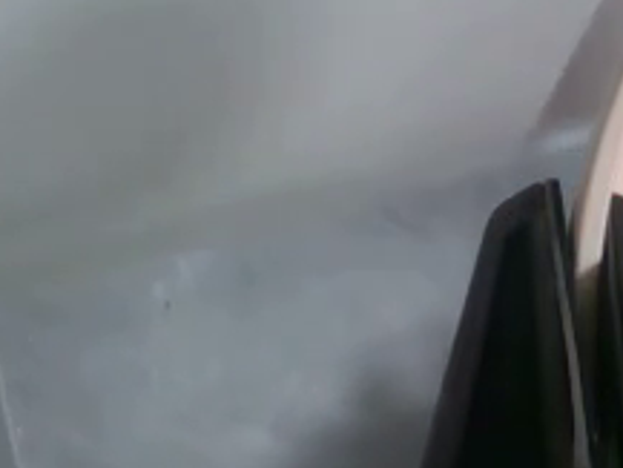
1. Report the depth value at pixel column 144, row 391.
About 0.786 metres.
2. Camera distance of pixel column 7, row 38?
About 0.354 metres.
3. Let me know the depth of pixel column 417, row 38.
About 0.456 metres.
